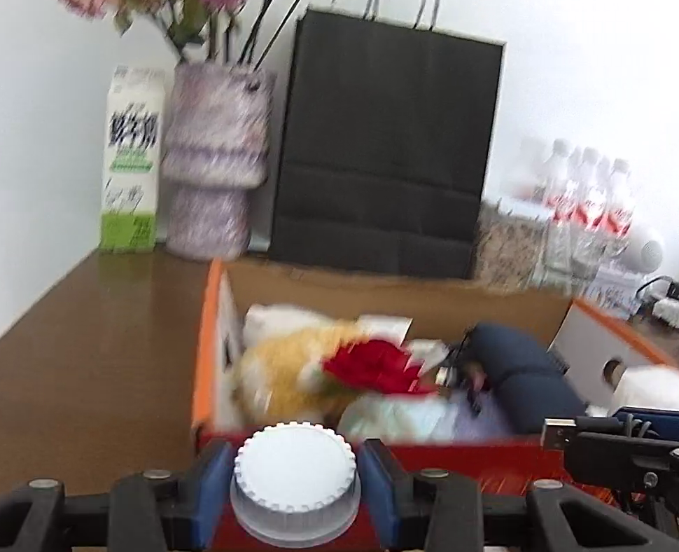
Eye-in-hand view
Which has the lower depth value, the spot at (164, 49) or the spot at (293, 515)? Answer: spot at (293, 515)
Which has the lower depth value, the spot at (430, 67) or the spot at (577, 335)? Answer: spot at (577, 335)
Which has the lower depth value, the spot at (126, 397) or the spot at (234, 31)? Answer: spot at (126, 397)
What's the spatial distance between the spot at (430, 67) and the spot at (577, 335), in metres? Number only. Answer: 0.358
Where along the depth axis is the spot at (532, 539), counting from the camera, in metres? Number only. Answer: 0.081
